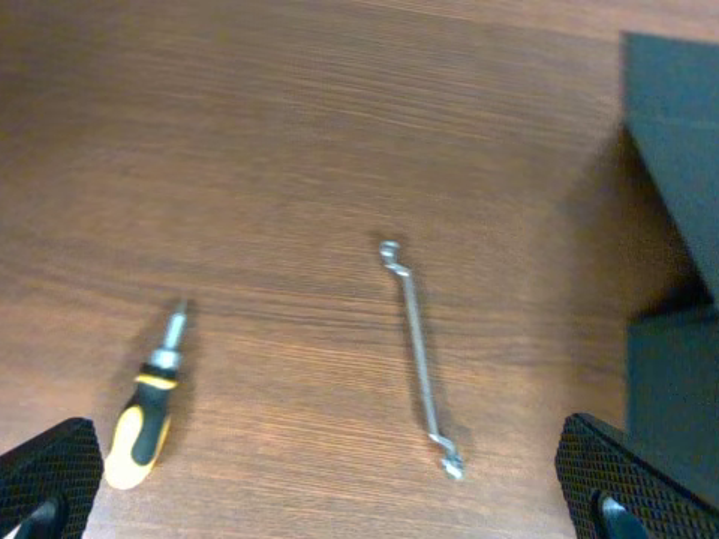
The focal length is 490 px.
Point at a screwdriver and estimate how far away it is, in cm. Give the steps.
Location: (137, 443)
Edges: (117, 486), (185, 325)
Span in the image = sqrt((185 - 117)**2 + (486 - 325)**2) = 175 px
Physical span ~ 10.7 cm
Depth = focal length * physical span / span in the image = 490 * 10.7 / 175 = 30.0 cm
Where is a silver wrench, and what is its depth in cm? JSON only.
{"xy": [453, 461], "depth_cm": 31.4}
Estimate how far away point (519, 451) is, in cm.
32.9
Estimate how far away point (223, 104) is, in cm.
37.4
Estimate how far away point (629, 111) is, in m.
0.39
